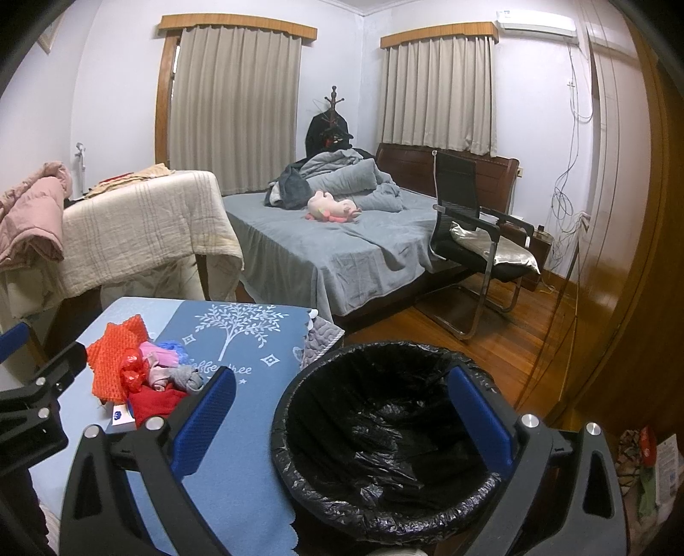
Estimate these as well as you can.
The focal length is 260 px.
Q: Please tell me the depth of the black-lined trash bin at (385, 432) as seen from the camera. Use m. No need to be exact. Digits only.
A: 0.45
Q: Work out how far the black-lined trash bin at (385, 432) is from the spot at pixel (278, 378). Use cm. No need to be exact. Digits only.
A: 23
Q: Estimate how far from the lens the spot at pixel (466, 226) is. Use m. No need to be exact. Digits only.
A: 1.42
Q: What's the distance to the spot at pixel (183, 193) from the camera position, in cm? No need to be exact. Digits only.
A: 68
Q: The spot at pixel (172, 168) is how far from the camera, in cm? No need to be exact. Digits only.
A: 201
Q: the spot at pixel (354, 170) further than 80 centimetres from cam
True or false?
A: True
